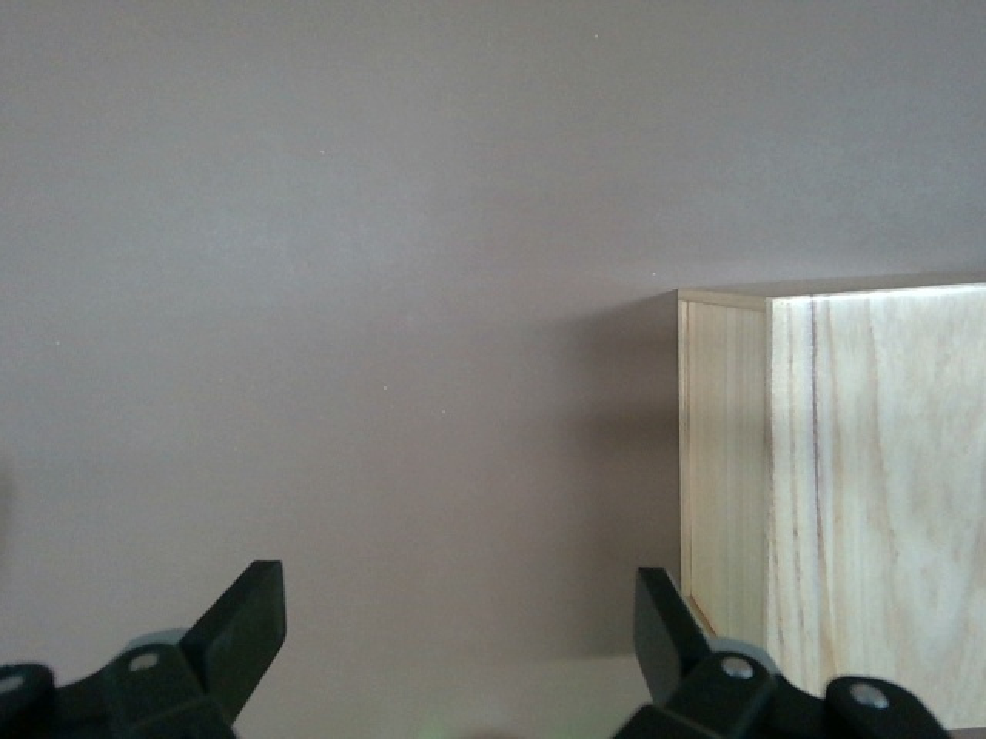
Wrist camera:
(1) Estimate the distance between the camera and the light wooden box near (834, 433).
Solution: 16.5 inches
